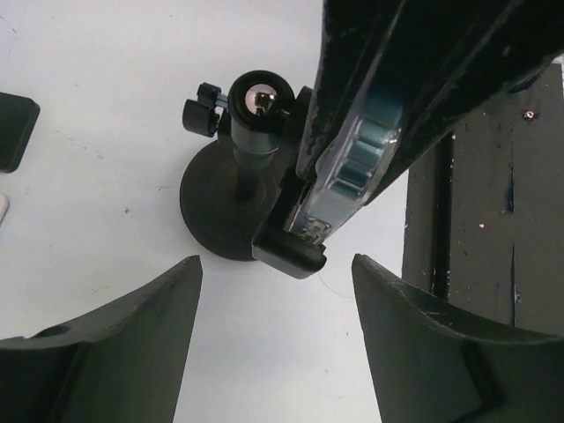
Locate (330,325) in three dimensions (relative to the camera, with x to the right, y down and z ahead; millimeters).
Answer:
(38, 94, 292)

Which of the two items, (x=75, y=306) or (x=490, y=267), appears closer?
(x=75, y=306)

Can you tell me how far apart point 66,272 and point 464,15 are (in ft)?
1.057

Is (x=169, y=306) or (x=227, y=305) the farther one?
(x=227, y=305)

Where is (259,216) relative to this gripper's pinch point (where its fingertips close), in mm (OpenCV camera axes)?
(-20, -16, 147)

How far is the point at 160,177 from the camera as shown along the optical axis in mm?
310

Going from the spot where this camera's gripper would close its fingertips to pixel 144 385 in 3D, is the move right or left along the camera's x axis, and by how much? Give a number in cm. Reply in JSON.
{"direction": "left", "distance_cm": 3.3}

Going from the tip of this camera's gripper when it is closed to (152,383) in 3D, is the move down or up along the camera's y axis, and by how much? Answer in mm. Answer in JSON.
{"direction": "down", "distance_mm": 27}

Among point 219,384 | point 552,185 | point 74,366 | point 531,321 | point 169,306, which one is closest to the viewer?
point 74,366

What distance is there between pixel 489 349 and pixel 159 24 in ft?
1.301

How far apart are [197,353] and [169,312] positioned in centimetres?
19.7

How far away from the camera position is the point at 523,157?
34.1 cm

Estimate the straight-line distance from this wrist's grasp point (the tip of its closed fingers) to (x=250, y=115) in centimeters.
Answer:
6.2

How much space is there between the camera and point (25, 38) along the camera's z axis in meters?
0.331

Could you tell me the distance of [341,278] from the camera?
0.302m

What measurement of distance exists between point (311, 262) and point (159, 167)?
0.758 feet

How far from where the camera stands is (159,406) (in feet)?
0.311

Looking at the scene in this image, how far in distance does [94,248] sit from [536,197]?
411mm

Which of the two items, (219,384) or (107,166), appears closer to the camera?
(219,384)

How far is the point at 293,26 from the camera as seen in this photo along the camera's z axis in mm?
358

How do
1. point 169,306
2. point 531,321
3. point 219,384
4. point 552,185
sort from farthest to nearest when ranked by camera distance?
point 552,185
point 531,321
point 219,384
point 169,306

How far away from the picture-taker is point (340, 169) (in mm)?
78

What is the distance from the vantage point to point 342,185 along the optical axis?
8.0 cm

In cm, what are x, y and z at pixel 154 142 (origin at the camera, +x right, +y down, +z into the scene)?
(-12.1, -6.7, 31.7)

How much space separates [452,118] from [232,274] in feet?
0.818

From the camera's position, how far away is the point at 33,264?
0.284 m

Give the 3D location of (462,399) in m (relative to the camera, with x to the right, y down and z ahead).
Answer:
(0.033, 0.035, 0.064)
